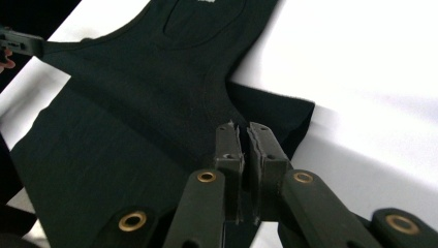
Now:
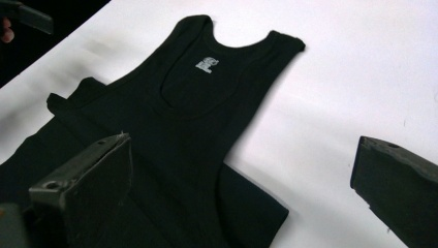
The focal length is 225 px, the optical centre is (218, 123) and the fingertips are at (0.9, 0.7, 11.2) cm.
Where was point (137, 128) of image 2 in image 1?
[143, 62]
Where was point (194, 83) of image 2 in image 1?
[198, 15]
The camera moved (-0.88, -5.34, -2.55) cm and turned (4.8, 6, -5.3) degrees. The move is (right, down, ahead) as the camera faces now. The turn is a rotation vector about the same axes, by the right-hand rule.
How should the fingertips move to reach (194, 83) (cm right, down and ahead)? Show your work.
In image 1: (198, 15)
Lens distortion: small
Without the rotation = (198, 15) rotated by (-4.8, -6, 5.3) degrees = (184, 34)
Parallax in y = 34 - 83 = -49 px
Pixels from centre = 34 - 123 = -89 px
Depth = (focal length × move down - pixels from centre × move ahead) / parallax = (225 × (-5.34) - (-89) × (-2.55)) / (-49) = (-1201.5 - 226.95) / (-49) = -1428.45 / (-49) = 29.2 cm
Right of the camera = (x - centre x) × depth / focal length = (194 - 218) × 29.2 / 225 = -3.1 cm
Down from the camera = (y - centre y) × depth / focal length = (83 - 123) × 29.2 / 225 = -5.2 cm
Offset = (right, down, depth) - fingertips = (-3.1, -5.2, 29.2) - (0.9, 0.7, 11.2) = (-4.0, -5.9, 18.0) cm
Between the fingers? no
